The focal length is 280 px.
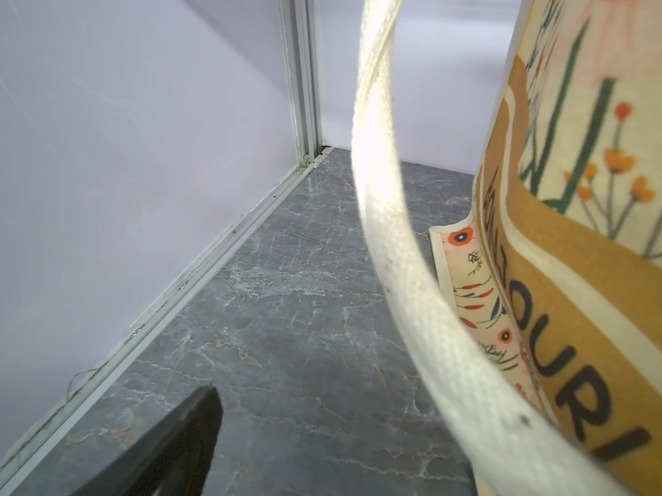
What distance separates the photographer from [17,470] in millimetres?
193

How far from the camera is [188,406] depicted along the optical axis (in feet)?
0.272

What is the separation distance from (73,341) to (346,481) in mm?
241

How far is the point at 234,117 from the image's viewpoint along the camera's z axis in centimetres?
34.5

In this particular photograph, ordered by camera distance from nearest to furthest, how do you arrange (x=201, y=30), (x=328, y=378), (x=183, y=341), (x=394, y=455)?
(x=394, y=455), (x=328, y=378), (x=183, y=341), (x=201, y=30)

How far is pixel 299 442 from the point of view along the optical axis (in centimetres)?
18.3

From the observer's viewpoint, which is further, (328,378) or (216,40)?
(216,40)

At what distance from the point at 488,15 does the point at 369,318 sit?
13.78 inches

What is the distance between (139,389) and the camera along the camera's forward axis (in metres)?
0.216

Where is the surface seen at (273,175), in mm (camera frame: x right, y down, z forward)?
(-86, -103, 433)

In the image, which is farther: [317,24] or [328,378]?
[317,24]

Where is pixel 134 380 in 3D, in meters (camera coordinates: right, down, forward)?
(-0.145, 0.092, 0.220)

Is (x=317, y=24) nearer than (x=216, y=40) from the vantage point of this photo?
No

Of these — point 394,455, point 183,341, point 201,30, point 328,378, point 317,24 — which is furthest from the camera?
point 317,24

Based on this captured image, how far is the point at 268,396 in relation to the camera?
20.4 centimetres

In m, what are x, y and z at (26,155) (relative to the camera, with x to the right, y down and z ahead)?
(-0.197, -0.056, 0.194)

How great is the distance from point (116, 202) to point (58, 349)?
0.385 ft

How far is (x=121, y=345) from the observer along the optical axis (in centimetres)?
28.3

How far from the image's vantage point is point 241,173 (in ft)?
1.228

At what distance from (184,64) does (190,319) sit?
226mm

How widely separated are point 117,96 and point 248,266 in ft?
0.550

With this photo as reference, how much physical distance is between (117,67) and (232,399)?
0.253 m

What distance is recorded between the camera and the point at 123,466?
64 mm
